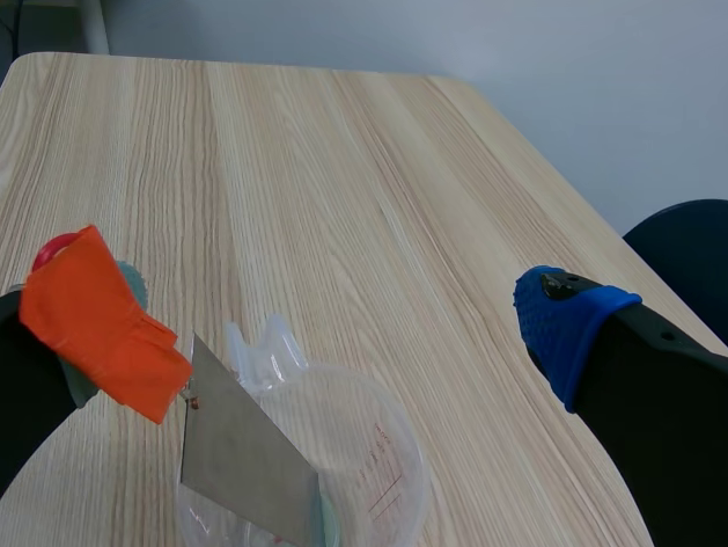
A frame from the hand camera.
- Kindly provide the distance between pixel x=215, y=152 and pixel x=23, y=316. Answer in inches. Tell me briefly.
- Just about 15.7 in.
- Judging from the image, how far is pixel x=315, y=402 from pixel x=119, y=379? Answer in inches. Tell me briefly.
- Looks like 8.2 in.
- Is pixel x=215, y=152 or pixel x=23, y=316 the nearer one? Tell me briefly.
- Pixel x=23, y=316, by the look of it.
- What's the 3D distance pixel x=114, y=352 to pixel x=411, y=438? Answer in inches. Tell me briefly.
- ~5.3 in
